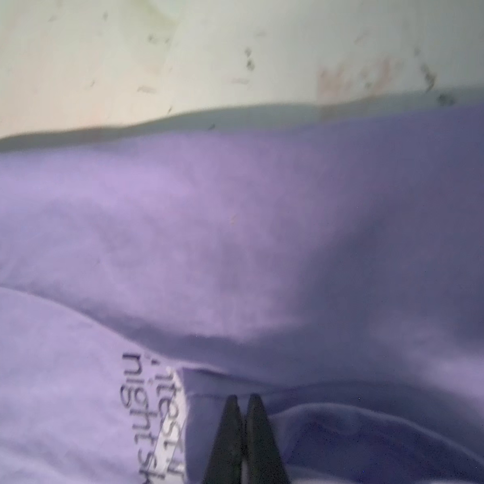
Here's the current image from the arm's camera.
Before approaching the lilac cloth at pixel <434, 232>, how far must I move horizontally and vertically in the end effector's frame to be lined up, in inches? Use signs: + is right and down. [+2.9, -1.9]
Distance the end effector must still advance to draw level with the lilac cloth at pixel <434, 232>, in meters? 0.031
